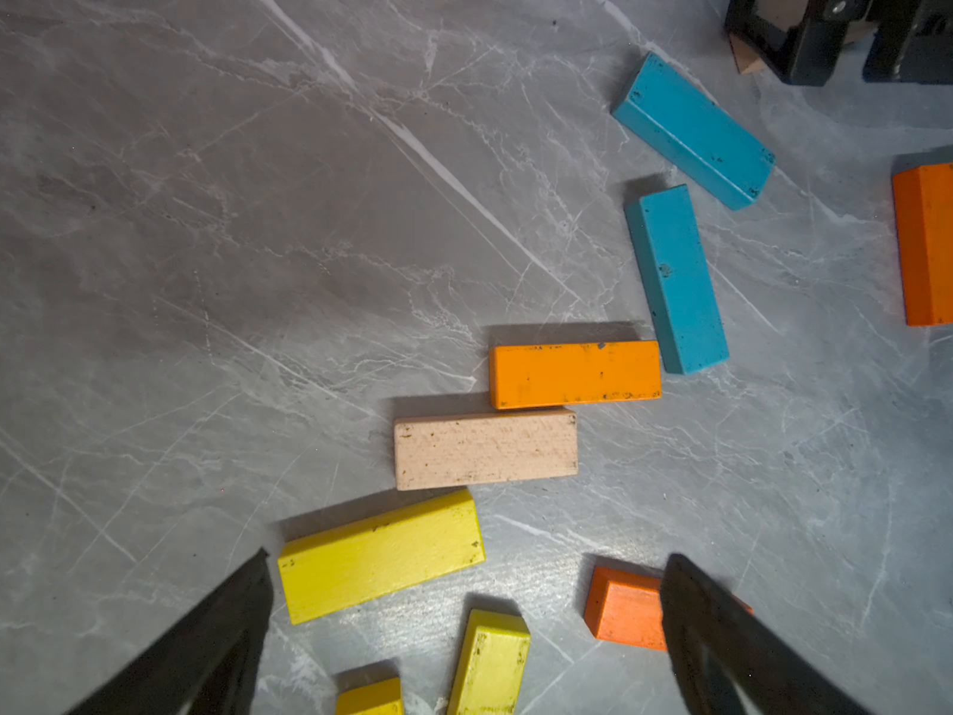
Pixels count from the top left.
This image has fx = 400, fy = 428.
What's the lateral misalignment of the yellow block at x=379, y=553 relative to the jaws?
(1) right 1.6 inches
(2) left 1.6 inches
2
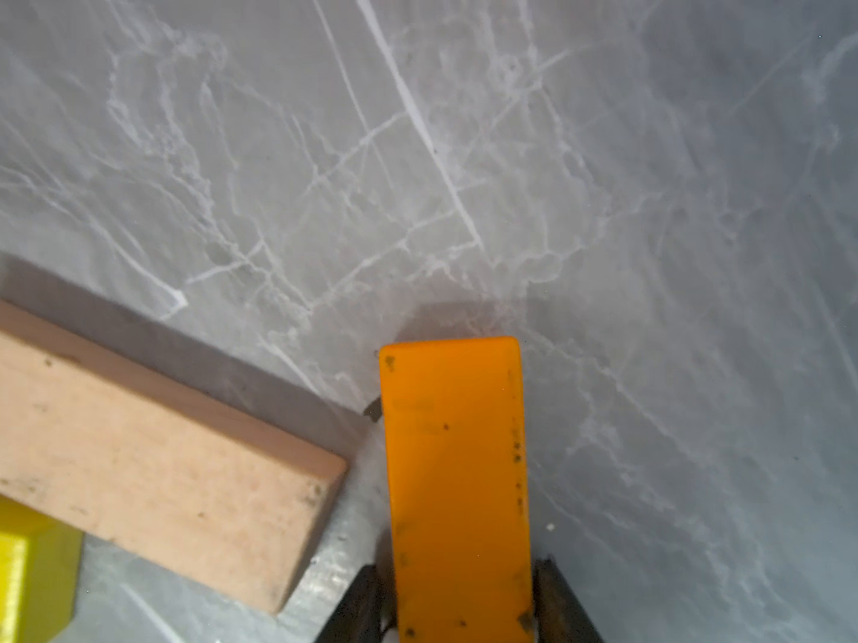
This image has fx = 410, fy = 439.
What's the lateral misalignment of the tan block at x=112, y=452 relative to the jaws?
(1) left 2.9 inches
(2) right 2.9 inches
1
